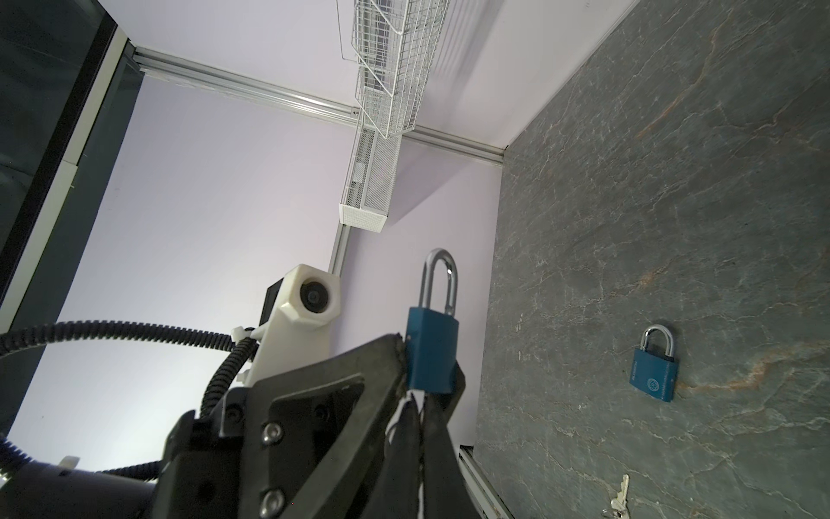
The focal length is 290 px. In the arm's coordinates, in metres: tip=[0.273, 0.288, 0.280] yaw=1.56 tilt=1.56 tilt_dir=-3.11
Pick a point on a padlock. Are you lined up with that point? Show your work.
Padlock: at (431, 355)
Spot straight below the gripper: (416, 416)
Error right in the picture ≈ 0.014 m
Error up in the picture ≈ 0.012 m
Picture right, in the arm's axes = (cos(yaw), sin(yaw)) = (cos(1.56), sin(1.56)) = (0.011, 1.000)
Picture up, in the arm's axes = (-sin(yaw), cos(yaw)) = (-1.000, 0.011)
Move = error right × picture right + error up × picture up = 0.014 × (0.011, 1.000) + 0.012 × (-1.000, 0.011) = (-0.012, 0.014) m
Target = tip + move = (0.273, 0.288) + (-0.012, 0.014) = (0.261, 0.302) m
Distance to move = √((-0.012)² + 0.014²) = 0.018 m
Lined up (within 0.02 m)? 0.018 < 0.02, so yes
